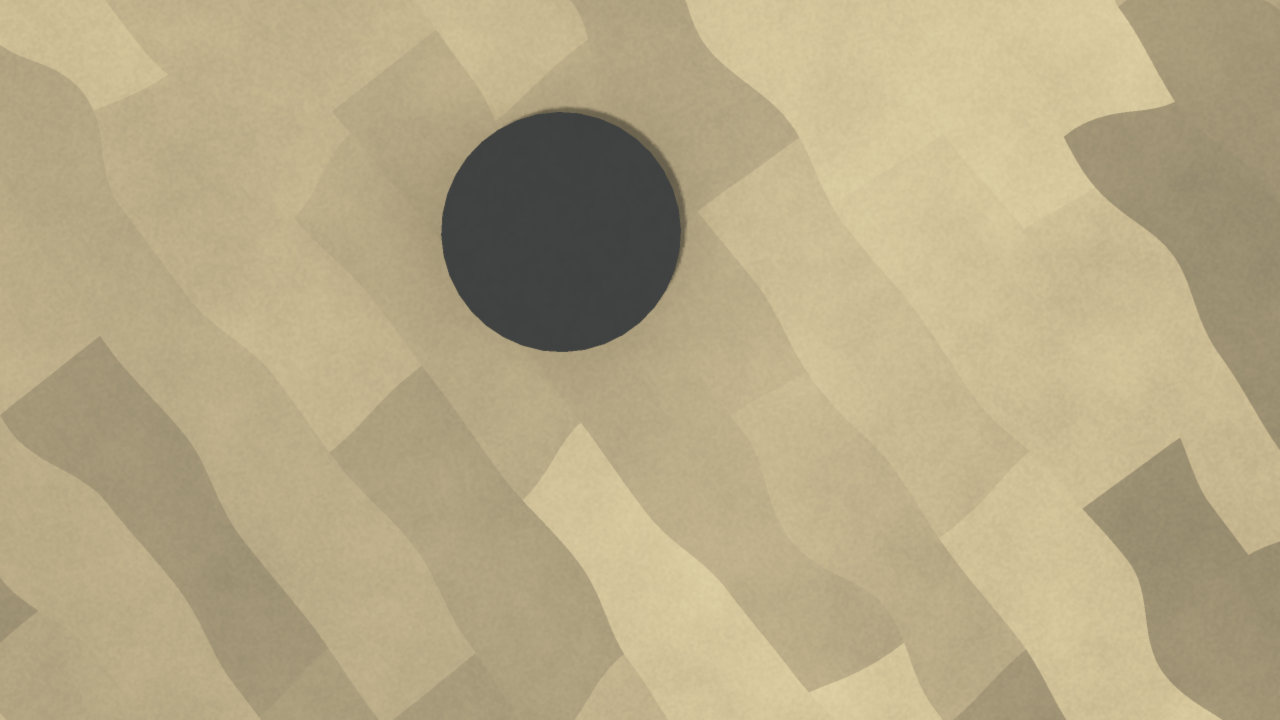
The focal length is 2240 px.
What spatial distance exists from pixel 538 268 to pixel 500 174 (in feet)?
0.054

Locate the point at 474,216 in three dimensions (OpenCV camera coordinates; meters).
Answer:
(-0.027, -0.023, 0.361)

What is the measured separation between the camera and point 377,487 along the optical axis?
0.383 m

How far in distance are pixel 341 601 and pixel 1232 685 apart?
0.504 feet

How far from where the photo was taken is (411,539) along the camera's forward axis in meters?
0.383

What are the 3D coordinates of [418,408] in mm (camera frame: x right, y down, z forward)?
(-38, 8, 382)

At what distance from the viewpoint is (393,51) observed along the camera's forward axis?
1.239 ft

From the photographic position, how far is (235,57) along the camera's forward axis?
378mm

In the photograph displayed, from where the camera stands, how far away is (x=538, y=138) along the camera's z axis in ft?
1.183

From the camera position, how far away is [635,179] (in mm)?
361

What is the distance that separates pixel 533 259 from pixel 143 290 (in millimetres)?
70

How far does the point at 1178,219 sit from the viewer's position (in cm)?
37.9

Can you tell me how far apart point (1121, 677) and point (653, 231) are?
4.44 inches

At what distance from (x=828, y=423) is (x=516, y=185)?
0.224 feet

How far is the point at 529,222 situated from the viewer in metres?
0.362

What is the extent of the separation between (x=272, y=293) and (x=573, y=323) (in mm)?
55

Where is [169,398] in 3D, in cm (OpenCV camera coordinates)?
(-8.0, 0.7, 38.2)

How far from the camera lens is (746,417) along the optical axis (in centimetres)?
38.2
